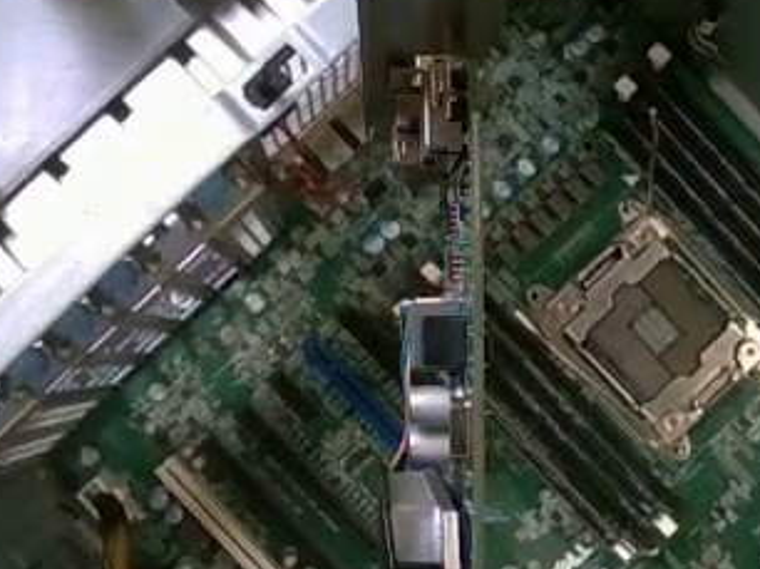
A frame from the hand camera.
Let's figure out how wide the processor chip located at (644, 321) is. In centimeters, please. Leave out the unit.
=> 8.1
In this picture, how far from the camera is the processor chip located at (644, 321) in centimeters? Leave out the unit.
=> 43.1
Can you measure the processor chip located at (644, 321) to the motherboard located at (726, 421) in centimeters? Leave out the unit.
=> 5.7
